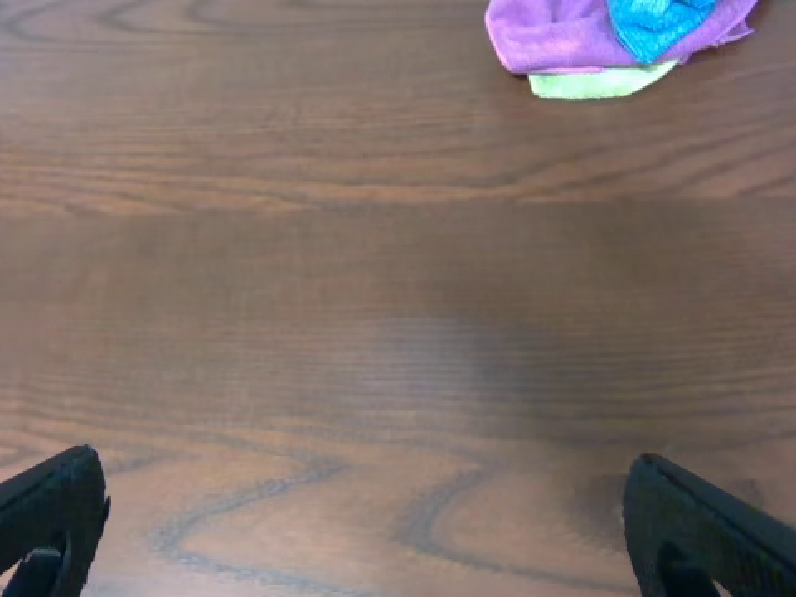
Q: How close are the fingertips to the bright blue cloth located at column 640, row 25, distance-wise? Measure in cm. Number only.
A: 39.6
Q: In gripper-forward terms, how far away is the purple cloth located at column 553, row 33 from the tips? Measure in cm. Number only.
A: 36.1
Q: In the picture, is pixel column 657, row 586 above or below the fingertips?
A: Below.
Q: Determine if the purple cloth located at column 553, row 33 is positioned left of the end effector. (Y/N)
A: N.
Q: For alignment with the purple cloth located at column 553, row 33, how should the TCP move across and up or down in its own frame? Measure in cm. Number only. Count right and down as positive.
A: 13.9, -8.3
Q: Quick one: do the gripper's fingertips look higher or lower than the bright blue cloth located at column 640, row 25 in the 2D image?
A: Lower.
